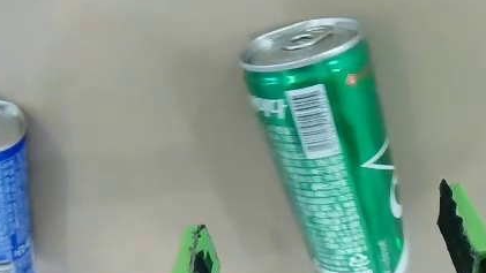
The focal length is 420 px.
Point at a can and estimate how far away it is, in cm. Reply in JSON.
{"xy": [309, 80], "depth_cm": 14.7}
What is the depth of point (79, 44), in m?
0.191
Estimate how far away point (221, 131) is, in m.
0.213
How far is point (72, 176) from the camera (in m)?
0.225
